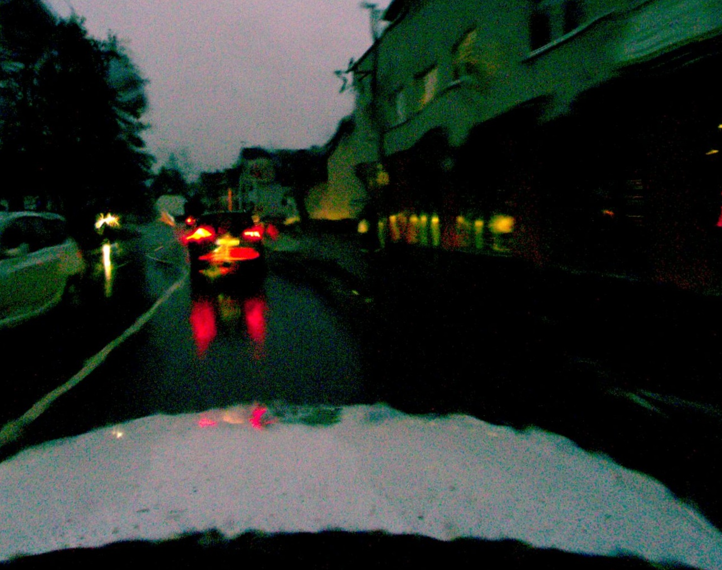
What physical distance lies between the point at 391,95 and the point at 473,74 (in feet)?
23.5

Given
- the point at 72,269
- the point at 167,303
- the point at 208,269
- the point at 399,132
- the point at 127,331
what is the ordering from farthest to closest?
the point at 399,132 → the point at 208,269 → the point at 167,303 → the point at 72,269 → the point at 127,331

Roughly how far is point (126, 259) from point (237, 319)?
791cm

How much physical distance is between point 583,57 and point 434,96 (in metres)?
7.45

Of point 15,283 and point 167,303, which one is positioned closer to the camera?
point 15,283

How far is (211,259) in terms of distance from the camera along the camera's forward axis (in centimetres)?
1222

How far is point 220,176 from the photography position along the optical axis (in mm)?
12103

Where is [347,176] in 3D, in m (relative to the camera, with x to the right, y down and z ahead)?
(-0.97, -6.96, 34.70)

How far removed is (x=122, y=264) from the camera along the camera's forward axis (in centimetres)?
1687

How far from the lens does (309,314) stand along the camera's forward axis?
792 cm

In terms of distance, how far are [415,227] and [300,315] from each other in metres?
12.6

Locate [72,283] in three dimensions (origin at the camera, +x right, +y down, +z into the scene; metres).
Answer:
(-4.34, 0.00, 7.74)

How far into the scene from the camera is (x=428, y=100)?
1748 centimetres

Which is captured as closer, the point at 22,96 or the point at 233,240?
the point at 233,240

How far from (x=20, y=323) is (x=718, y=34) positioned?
9.50 metres

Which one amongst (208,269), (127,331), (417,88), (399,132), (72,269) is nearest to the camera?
(127,331)

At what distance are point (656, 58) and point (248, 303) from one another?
907 centimetres

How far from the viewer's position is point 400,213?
20292 millimetres

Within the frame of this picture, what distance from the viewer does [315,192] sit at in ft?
127

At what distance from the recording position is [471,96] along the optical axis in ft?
45.8

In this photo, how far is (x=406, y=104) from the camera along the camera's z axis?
18.6 metres

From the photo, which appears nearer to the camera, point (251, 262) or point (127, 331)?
point (127, 331)

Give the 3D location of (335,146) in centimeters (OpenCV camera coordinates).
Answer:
(-171, -877, 3406)
